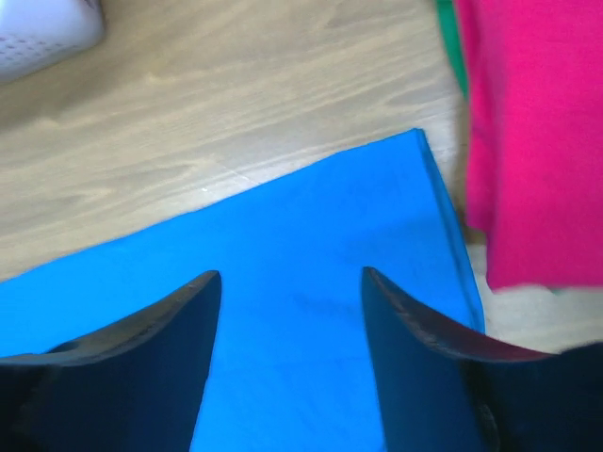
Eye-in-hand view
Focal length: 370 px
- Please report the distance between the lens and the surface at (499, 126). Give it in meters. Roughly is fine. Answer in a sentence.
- The surface at (499, 126) lies at roughly 0.16 meters from the camera.
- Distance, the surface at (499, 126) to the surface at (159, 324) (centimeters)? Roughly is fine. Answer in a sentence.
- The straight-line distance between the surface at (499, 126) and the surface at (159, 324) is 15 centimeters.
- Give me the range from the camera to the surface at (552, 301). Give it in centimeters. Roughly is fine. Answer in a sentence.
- The surface at (552, 301) sits 22 centimeters from the camera.
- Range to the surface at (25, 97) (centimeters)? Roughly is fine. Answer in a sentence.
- The depth of the surface at (25, 97) is 32 centimeters.
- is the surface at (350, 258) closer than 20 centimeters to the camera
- no
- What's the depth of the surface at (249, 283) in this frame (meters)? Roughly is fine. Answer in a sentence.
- Relative to the camera, the surface at (249, 283) sits at a depth of 0.27 meters.
